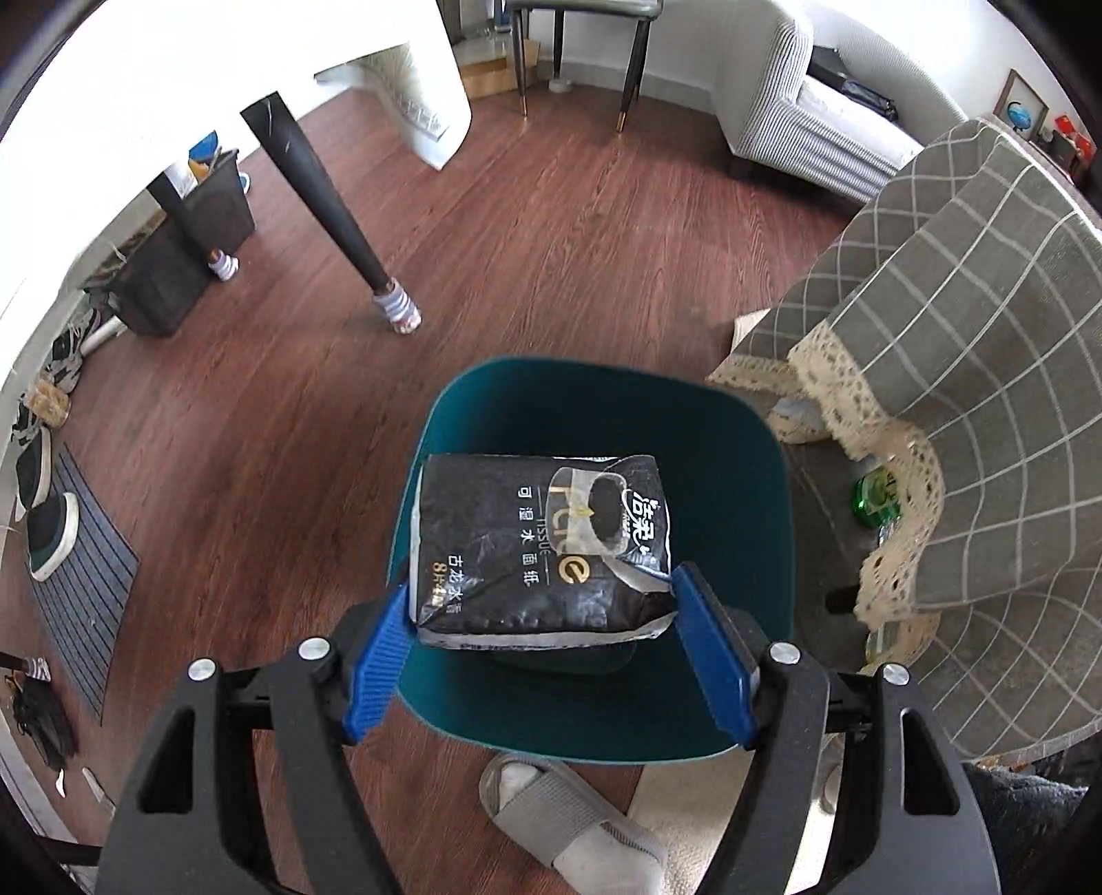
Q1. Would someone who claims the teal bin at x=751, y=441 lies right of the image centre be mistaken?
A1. no

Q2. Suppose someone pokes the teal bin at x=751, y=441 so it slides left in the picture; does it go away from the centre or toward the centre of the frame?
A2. toward the centre

